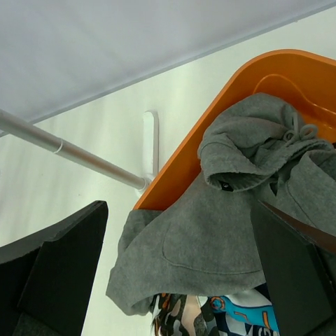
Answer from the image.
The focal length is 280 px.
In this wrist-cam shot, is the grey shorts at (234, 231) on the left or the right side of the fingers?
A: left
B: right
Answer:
B
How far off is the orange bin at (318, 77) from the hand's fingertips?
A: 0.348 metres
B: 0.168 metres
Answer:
A
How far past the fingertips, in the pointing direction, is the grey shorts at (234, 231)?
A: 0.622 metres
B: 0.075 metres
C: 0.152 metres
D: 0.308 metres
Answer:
B
